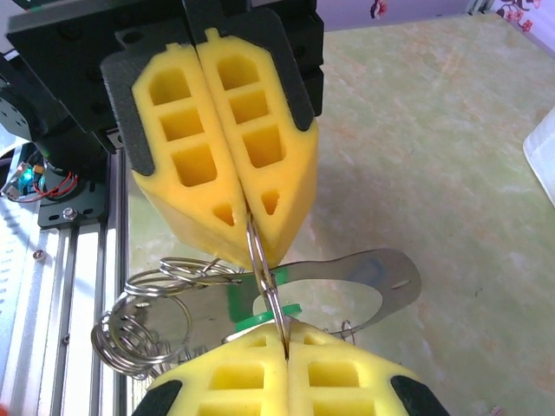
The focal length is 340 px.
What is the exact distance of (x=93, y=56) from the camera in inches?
4.23

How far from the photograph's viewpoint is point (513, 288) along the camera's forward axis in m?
0.337

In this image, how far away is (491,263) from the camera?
35.1 centimetres

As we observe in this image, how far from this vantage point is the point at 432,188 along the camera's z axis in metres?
0.406

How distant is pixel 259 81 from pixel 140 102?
3.3 centimetres

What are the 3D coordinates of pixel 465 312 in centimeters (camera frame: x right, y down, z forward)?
(17.8, 10.0, 32.2)

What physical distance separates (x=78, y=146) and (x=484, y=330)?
45.3 centimetres

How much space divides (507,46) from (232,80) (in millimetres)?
697

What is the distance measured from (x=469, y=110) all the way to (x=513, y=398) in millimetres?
379

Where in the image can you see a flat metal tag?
(373, 276)

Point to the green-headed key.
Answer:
(261,323)

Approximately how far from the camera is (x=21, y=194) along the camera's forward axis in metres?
0.381

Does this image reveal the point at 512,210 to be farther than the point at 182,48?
Yes

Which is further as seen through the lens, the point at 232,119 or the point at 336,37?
the point at 336,37

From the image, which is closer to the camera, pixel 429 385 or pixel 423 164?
pixel 429 385

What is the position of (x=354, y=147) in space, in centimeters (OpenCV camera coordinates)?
(9.7, -8.0, 44.2)

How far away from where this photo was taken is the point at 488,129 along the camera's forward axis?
18.49 inches

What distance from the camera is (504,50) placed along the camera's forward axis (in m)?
0.587

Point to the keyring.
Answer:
(261, 276)

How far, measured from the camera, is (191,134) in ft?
0.311
